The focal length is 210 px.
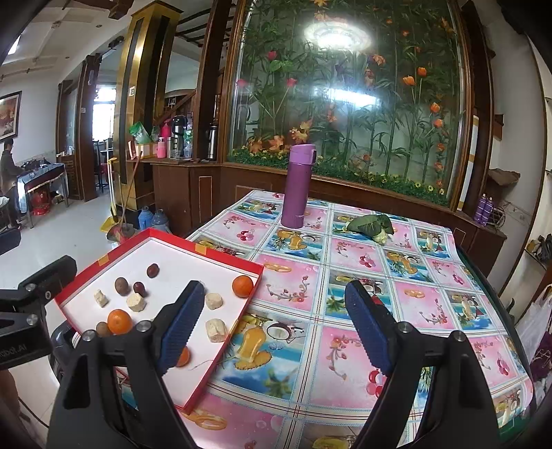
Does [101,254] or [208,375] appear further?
[101,254]

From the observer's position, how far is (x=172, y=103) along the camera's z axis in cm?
455.5

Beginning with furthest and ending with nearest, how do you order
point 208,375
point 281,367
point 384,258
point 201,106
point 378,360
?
point 201,106, point 384,258, point 281,367, point 208,375, point 378,360

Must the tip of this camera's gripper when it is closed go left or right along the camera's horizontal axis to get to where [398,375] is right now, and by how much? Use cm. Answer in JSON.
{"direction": "right", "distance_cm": 3.9}

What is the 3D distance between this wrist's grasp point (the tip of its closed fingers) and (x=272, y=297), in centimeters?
21.7

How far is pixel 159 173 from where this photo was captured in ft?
5.074

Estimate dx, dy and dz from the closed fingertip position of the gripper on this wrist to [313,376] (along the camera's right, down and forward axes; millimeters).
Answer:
(46, 140, 76)

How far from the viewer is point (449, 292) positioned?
349 millimetres

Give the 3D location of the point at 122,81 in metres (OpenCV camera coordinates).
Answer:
(-1.569, -1.525, 1.381)

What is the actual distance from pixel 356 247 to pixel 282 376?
1.280ft

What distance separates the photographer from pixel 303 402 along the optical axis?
0.173 meters

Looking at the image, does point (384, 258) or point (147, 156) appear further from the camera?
point (147, 156)

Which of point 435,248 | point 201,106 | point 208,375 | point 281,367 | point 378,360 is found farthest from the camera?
point 201,106

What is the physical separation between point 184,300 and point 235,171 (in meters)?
1.518

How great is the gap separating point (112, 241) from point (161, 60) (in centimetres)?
195.1

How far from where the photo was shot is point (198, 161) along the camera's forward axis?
1.557 meters

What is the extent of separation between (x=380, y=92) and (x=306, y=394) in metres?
1.582

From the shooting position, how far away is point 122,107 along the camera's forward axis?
4.897 feet

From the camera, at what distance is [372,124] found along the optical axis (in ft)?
3.996

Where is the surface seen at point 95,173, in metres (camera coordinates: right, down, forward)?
(-3.097, -0.946, 2.646)

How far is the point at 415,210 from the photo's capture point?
122.4 centimetres

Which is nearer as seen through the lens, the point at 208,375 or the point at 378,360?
the point at 378,360

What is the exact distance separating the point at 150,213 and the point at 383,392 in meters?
1.880

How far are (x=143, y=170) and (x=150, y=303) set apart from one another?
2046mm

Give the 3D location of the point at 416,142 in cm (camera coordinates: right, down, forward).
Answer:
(101.4, -60.8, 116.7)

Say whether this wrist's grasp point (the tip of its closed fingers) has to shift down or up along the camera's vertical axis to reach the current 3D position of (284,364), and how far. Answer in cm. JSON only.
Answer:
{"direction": "down", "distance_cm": 13.0}

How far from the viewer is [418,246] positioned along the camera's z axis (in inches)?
21.68
